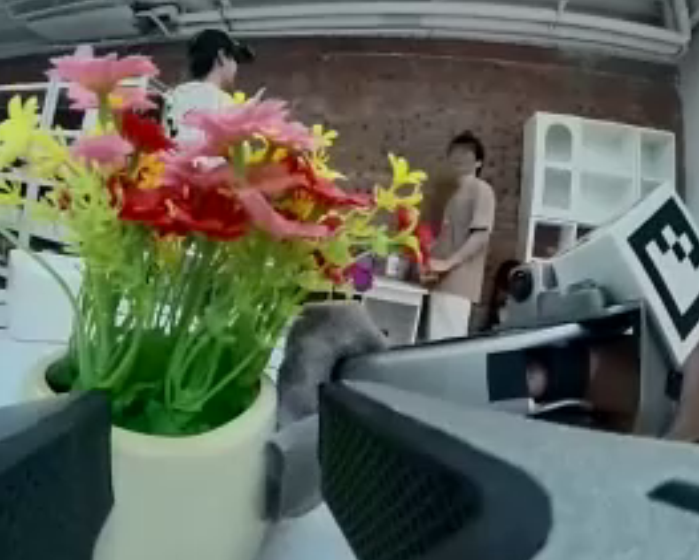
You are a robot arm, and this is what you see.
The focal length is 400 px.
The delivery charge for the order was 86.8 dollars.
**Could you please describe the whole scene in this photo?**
A pale pot holding pink, red and yellow flowers stands close to the camera, with dark gripper parts around it. Two people are standing in the background, in front of a brick wall. White shelving and exposed pipes along the ceiling are also visible.

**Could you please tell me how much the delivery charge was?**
86.8 dollars

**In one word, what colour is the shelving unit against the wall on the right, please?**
White

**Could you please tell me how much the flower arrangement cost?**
I'm sorry, but the photo doesn't show what it cost.

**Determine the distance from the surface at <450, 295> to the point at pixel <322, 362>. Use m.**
2.36m

